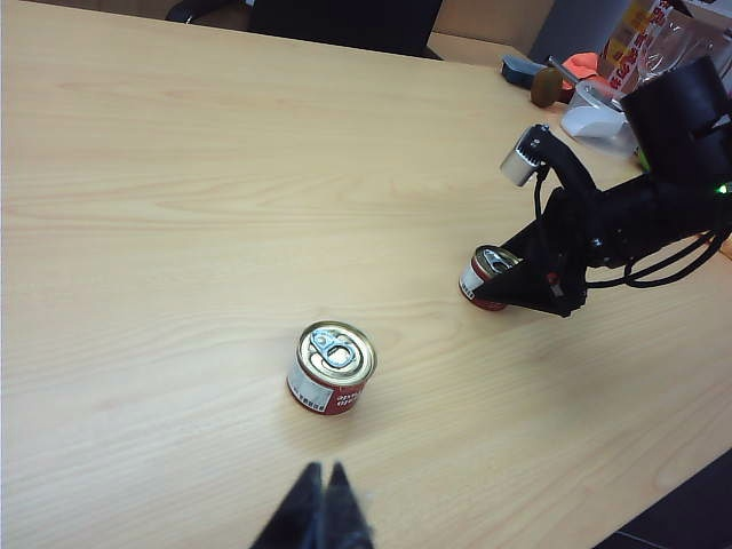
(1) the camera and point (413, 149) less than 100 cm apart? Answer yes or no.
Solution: yes
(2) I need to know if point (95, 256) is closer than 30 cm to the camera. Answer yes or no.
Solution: no
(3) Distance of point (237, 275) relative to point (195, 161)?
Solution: 16.7 cm
